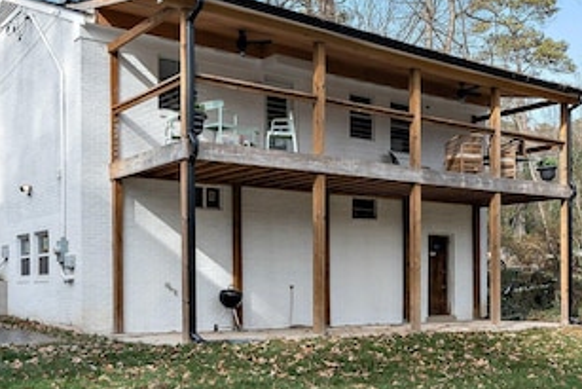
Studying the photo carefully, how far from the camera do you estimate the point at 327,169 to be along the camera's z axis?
1223 cm

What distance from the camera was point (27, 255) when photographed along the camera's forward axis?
14473 mm

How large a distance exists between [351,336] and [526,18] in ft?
60.1

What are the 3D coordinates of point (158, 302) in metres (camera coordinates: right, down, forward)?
(-2.23, 1.81, 12.71)

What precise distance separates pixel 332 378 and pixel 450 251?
9535 millimetres

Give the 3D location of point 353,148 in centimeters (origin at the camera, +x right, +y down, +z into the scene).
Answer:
(128, -95, 1580)

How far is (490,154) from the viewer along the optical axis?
1585 centimetres

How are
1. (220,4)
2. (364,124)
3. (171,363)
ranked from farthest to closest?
(364,124) → (220,4) → (171,363)

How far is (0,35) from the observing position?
51.9 ft

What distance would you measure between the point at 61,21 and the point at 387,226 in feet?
25.7

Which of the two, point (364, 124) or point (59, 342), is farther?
point (364, 124)

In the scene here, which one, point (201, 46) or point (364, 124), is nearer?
point (201, 46)

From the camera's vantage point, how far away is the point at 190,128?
10.5 m

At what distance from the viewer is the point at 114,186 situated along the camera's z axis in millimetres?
12304

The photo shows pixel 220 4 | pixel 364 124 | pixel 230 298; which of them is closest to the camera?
pixel 220 4

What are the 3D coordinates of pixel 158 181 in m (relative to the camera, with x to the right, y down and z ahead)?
(-2.25, -0.23, 12.76)

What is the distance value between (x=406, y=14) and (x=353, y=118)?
9.28 metres

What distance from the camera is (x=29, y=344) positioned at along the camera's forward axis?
10.8 metres

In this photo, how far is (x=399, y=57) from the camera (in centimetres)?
1368

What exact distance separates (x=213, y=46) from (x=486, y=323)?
790 centimetres

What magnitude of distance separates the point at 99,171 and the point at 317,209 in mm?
3598

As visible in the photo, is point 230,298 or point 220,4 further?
point 230,298

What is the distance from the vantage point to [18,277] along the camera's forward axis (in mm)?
14637
